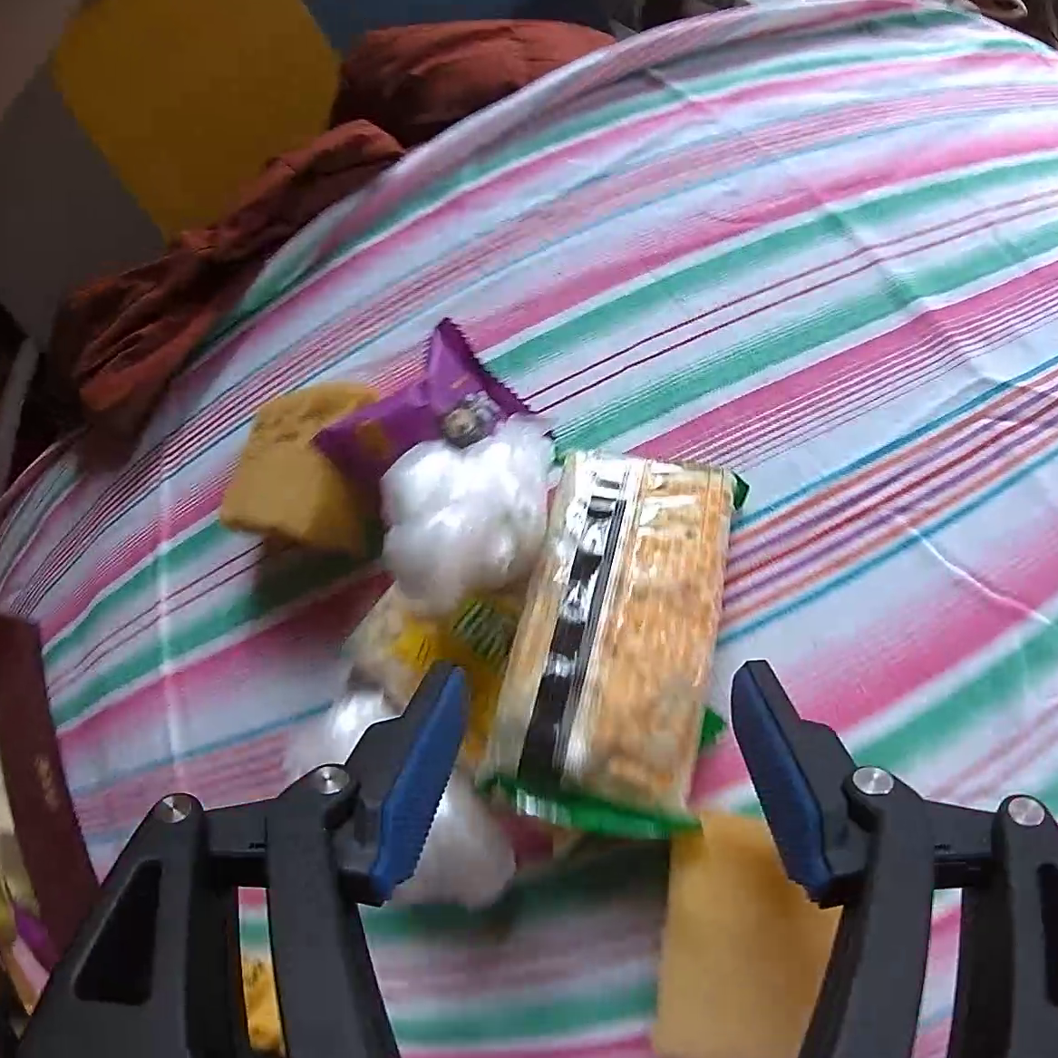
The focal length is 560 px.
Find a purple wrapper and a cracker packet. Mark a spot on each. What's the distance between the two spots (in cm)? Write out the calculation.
Purple wrapper: at (431, 411), depth ≈ 16.8 cm
Cracker packet: at (621, 633), depth ≈ 13.1 cm
Offset across the image ≈ 8.5 cm
Depth offset = 16.8 − 13.1 = 3.7 cm
Straight-line distance = √(offset across the image² + depth offset²) = √(8.5² + 3.7²) = 9.3 cm
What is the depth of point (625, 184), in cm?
22.9
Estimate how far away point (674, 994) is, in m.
0.10
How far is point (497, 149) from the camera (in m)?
0.26
